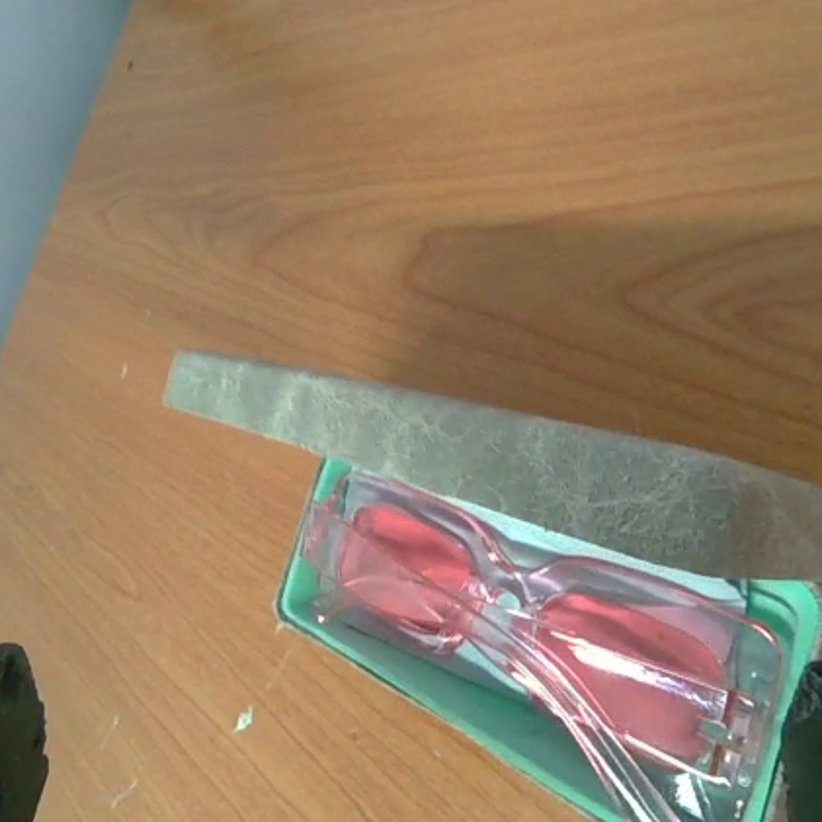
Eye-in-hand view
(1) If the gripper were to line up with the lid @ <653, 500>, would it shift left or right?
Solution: right
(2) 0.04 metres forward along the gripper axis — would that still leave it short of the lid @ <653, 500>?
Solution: No.
